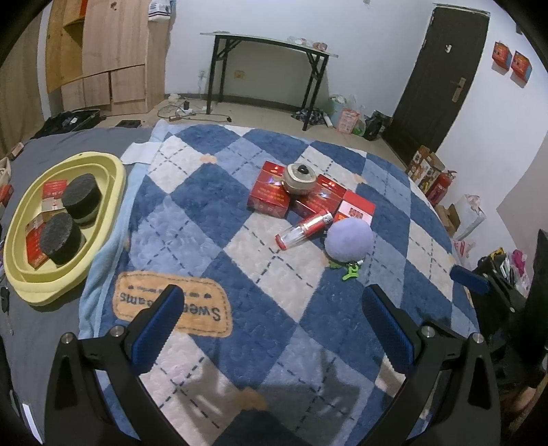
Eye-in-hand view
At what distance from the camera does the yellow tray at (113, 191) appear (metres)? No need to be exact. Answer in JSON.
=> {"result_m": 0.22}
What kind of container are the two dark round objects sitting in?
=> Basin
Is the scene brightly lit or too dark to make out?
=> The scene is brightly lit and easy to make out.
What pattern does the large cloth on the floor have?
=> Blue and white checks
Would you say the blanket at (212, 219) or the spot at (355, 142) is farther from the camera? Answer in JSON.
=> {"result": "spot at (355, 142)"}
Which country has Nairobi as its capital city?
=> Nairobi is the capital of Kenya.
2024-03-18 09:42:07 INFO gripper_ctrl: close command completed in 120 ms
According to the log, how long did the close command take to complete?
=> The close command took 120 ms to complete.
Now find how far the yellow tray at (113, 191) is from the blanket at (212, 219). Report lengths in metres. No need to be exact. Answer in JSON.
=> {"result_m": 0.15}
